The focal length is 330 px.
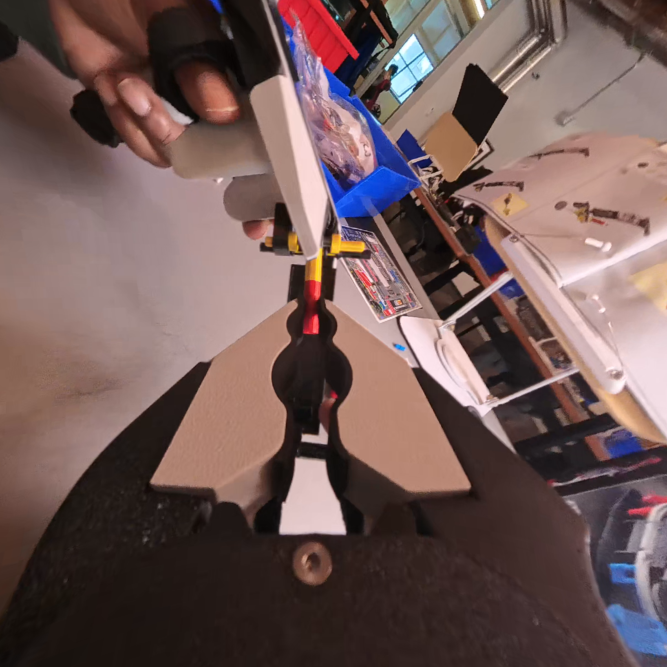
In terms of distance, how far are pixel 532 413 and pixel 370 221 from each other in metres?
1.334

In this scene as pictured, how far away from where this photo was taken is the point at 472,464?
0.070 m

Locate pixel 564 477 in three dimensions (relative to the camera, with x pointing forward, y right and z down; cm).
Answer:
(49.7, 33.0, 20.8)

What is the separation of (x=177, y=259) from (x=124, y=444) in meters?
0.175

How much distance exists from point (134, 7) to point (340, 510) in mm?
276

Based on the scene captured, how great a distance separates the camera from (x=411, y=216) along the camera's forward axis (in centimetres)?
189.9

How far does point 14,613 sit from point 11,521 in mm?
85

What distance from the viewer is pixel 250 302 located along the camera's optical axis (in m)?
0.249

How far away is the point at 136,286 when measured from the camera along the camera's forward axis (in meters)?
0.181

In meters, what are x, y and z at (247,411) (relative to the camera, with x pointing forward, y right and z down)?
(0.079, -0.021, 0.019)

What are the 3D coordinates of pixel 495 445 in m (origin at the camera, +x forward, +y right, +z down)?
(0.075, 0.035, 0.025)

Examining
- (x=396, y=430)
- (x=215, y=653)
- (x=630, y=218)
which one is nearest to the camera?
(x=215, y=653)

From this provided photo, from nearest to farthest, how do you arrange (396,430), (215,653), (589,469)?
1. (215,653)
2. (396,430)
3. (589,469)

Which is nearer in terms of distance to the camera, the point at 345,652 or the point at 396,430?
the point at 345,652

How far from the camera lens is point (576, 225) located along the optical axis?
418 mm

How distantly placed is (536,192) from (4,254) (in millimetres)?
545

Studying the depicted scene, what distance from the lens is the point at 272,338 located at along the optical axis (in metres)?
0.105

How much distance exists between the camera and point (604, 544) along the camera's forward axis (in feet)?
1.354

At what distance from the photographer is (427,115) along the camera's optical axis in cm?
478.1

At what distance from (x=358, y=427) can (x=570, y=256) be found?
432 millimetres

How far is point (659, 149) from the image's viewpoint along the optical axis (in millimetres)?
426

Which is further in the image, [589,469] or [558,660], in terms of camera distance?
[589,469]
